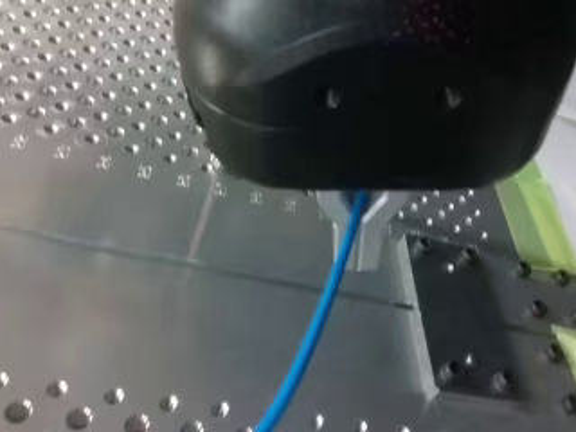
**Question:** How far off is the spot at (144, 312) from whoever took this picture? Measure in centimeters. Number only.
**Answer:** 23.5

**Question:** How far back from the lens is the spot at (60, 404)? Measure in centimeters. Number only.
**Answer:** 19.9

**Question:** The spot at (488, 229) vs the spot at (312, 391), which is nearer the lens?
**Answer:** spot at (312, 391)

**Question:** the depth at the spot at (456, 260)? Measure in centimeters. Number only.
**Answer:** 31.5

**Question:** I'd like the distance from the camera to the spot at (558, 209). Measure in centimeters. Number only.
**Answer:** 39.8

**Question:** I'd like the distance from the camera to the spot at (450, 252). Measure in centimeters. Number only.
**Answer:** 31.7

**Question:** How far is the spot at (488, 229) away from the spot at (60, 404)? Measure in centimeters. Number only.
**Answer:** 26.9

